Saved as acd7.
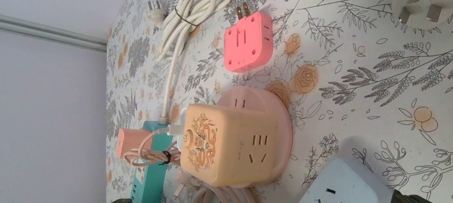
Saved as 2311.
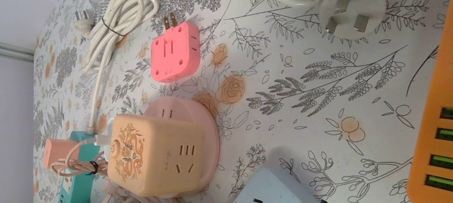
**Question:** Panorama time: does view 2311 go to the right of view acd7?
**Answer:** Yes

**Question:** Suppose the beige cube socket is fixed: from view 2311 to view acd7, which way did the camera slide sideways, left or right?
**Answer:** Left

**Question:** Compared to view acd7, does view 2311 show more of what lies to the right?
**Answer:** Yes

